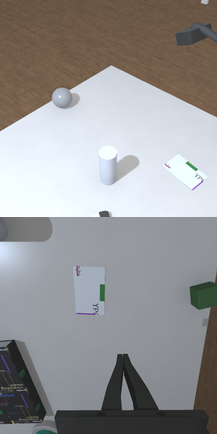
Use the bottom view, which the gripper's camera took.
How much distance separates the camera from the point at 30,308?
0.300m

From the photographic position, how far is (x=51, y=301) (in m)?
0.293

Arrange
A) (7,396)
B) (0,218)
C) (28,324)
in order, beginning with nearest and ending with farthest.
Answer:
(0,218) < (28,324) < (7,396)

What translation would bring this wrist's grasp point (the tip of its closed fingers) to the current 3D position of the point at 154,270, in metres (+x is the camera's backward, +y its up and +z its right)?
(-0.099, 0.125, 0.062)

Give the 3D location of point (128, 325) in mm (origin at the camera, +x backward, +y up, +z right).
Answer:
(-306, 0, 39)

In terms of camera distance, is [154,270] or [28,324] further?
[28,324]

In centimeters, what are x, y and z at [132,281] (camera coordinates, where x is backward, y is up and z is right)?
(-26.9, 7.5, 4.1)

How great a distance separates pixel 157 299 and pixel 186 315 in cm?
6.4

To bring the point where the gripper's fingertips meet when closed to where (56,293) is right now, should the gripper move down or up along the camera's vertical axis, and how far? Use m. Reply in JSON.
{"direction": "up", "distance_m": 0.093}

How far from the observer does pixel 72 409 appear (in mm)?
420

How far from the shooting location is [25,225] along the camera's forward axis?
24.2 cm

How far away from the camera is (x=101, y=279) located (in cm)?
27.0

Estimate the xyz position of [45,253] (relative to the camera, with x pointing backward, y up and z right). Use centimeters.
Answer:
(-25.7, 11.8, -10.3)

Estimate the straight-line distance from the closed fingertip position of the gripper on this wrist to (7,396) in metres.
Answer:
0.350

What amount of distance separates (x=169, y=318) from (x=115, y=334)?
4.24 inches

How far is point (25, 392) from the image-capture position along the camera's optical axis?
1.181 feet

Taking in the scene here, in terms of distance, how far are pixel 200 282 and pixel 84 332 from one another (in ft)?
0.741

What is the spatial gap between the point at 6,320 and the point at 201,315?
0.375m

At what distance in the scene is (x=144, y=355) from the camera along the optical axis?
0.334 meters

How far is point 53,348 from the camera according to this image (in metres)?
0.338

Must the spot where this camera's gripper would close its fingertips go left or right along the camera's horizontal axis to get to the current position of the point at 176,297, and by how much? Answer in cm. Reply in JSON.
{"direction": "right", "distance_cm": 10.5}

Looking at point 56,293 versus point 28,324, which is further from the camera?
point 28,324

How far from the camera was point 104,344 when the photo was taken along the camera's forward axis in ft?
1.073

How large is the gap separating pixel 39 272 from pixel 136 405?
260 millimetres

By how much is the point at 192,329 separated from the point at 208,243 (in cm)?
14.7

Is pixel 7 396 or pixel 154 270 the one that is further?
pixel 7 396

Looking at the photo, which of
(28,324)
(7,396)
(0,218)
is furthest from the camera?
(7,396)
